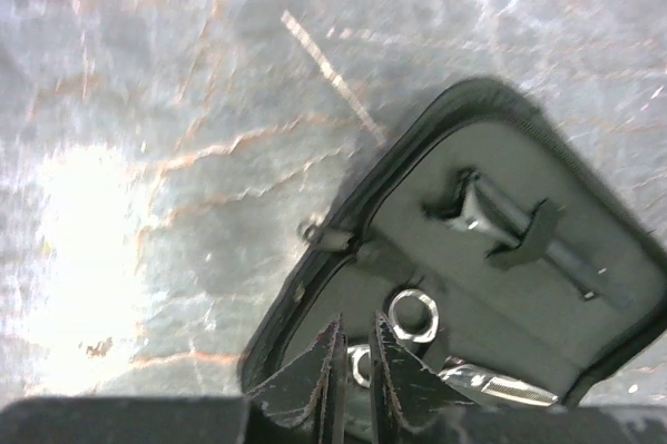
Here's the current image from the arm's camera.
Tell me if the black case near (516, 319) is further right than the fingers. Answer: yes
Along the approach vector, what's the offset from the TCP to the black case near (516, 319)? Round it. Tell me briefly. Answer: About 0.07 meters, forward only.
